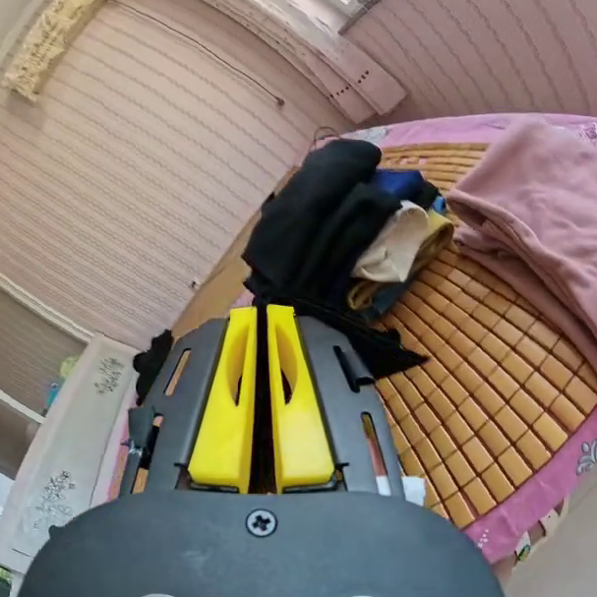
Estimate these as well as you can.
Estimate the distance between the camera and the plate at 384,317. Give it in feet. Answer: I don't see the plate anywhere in the frame.
Find the bamboo mat. Give the pixel, then the depth in feet. Answer: 477,404, 0.9 feet
